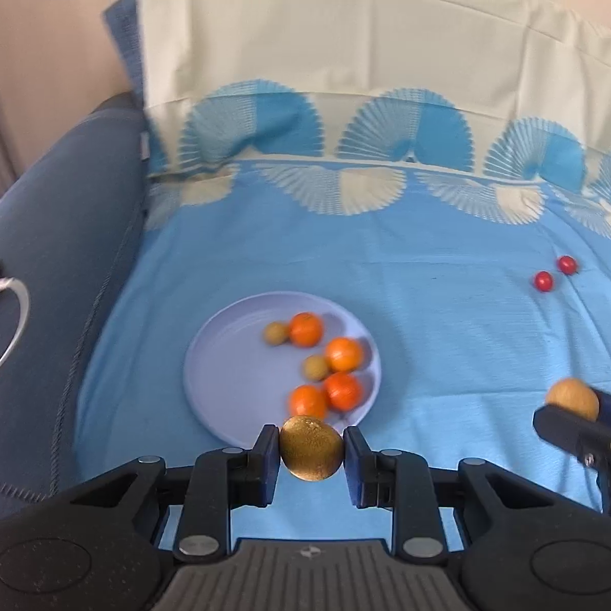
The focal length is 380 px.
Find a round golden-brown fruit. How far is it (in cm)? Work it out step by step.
Pixel: (311, 447)
Endpoints: (311, 417), (311, 481)
Span in pixels = 481 - 417 = 64 px
Actual span ≈ 2.3 cm
Depth = focal length × actual span / span in pixels = 380 × 2.3 / 64 = 13.7 cm
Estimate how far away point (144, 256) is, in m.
0.479
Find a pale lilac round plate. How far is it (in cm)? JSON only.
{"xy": [240, 380], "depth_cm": 37.9}
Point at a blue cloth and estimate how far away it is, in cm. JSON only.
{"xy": [473, 348], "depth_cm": 41.6}
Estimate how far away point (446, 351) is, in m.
0.413
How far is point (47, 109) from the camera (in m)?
0.618
